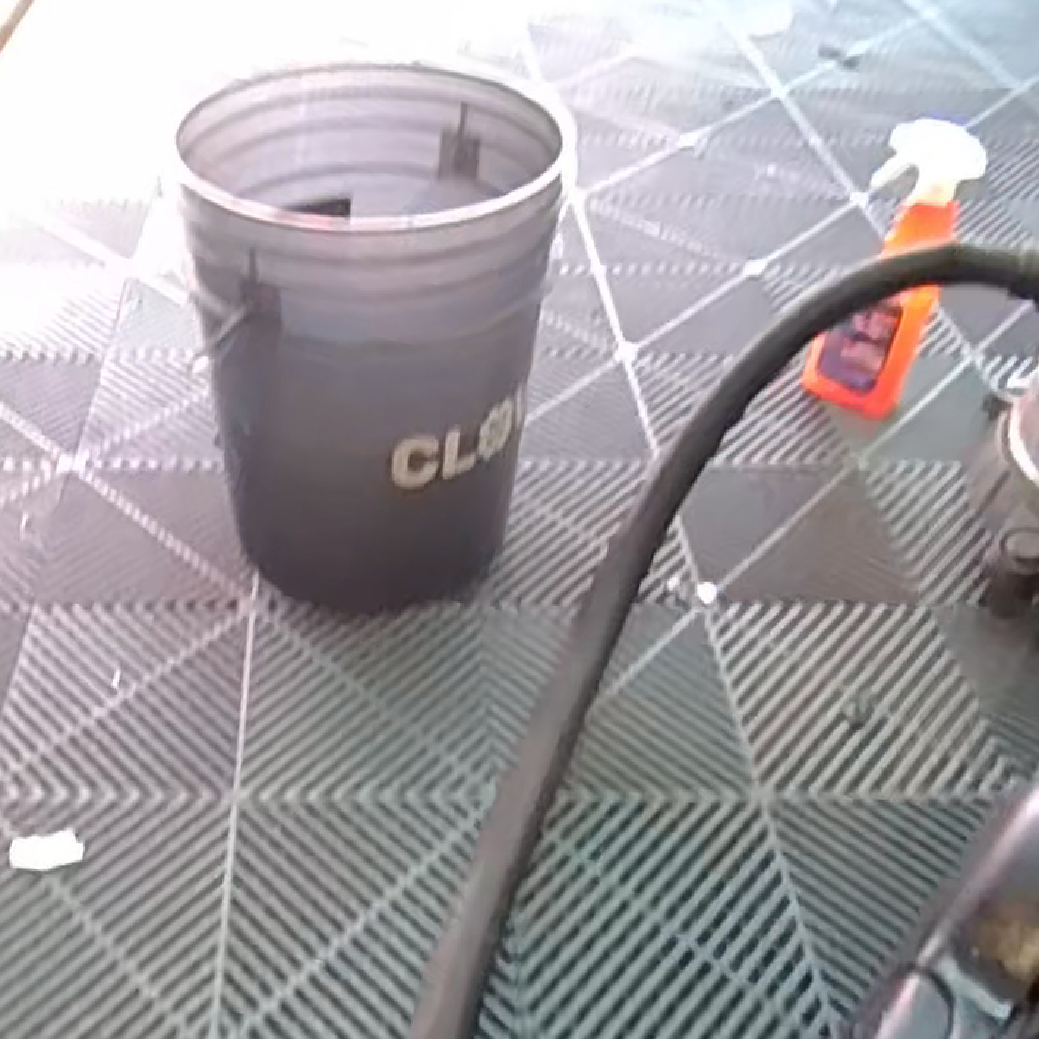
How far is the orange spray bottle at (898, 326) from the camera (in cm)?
112.6
